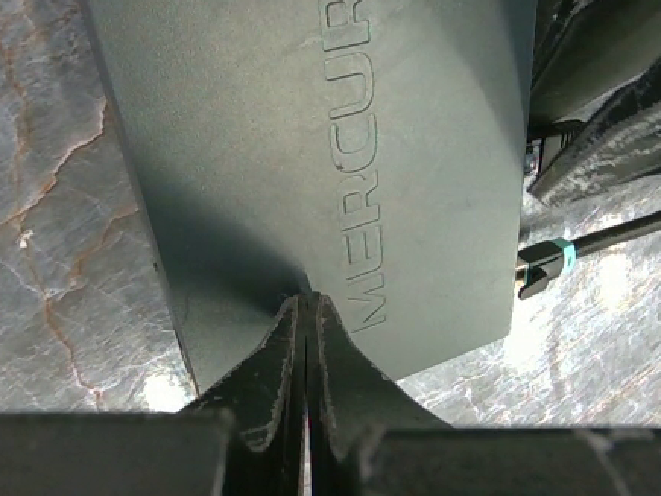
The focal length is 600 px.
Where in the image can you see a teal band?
[569, 254]

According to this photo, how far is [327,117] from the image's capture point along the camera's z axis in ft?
0.429

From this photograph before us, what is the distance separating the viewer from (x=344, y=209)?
14.4cm

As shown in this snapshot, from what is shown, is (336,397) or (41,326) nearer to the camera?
(336,397)

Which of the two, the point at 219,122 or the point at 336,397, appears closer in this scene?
the point at 336,397

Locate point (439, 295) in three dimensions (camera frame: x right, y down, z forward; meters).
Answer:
(0.031, 0.014, 0.172)

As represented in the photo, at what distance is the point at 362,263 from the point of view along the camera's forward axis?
154 millimetres

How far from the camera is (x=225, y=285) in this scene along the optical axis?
139 millimetres

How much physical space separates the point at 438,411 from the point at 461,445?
0.217 m

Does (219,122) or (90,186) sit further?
(90,186)

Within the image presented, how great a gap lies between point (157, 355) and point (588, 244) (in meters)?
0.149

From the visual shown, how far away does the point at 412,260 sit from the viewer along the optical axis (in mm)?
161

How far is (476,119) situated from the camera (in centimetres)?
14.8

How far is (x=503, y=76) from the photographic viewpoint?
145 mm

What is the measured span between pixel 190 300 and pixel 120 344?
0.041m

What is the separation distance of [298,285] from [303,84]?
5.0cm

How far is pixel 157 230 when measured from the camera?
0.126 meters

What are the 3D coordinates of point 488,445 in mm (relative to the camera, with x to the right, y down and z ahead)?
(9, 11, 33)
